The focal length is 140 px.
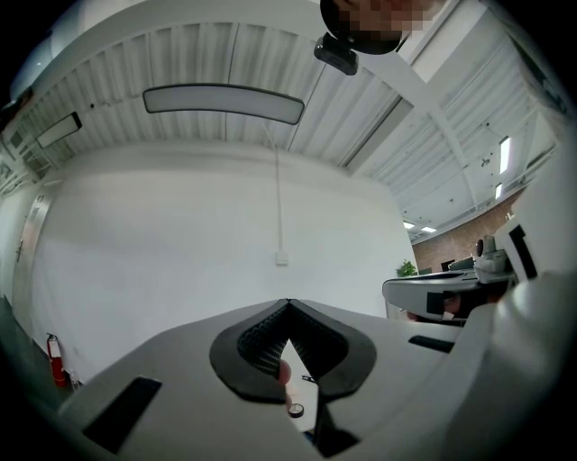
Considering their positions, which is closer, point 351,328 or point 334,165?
point 351,328

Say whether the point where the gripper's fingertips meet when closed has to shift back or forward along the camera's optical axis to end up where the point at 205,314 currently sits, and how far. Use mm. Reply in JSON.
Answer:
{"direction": "forward", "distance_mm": 554}

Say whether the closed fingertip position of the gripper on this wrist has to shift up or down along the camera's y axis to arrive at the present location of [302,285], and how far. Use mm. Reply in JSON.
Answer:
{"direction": "down", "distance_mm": 335}

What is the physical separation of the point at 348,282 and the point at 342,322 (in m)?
1.150

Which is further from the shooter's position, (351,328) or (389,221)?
(389,221)

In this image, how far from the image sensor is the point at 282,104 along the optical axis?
733mm

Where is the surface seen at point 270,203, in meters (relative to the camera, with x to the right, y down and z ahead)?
(-0.148, -0.236, 1.111)

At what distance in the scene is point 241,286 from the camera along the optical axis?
0.799 metres

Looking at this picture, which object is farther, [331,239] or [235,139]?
[235,139]

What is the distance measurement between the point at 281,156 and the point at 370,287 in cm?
163.3

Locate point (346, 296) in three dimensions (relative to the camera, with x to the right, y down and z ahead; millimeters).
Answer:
(469, 532, 992)

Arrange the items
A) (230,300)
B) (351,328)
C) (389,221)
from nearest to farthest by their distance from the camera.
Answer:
(351,328), (230,300), (389,221)

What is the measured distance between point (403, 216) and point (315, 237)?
374.8 centimetres

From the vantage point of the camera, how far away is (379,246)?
1.340 m

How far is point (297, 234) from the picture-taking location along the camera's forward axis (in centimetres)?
107.6

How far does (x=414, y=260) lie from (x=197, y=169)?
2811mm

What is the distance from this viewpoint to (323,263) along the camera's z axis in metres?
1.044

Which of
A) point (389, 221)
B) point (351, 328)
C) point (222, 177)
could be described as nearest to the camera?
point (351, 328)

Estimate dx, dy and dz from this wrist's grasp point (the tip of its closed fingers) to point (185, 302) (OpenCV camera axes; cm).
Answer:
(-63.4, 37.7, 54.2)

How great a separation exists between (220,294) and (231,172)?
3.277ft

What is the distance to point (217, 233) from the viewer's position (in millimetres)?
880

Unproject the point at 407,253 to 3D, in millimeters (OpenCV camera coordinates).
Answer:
(1609, 303, 1497)

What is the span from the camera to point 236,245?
89.2 centimetres

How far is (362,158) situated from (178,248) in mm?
2013

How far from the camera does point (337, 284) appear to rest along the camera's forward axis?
100.7cm

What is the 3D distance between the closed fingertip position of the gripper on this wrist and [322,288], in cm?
96.0

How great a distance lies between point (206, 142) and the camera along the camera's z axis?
1168 millimetres
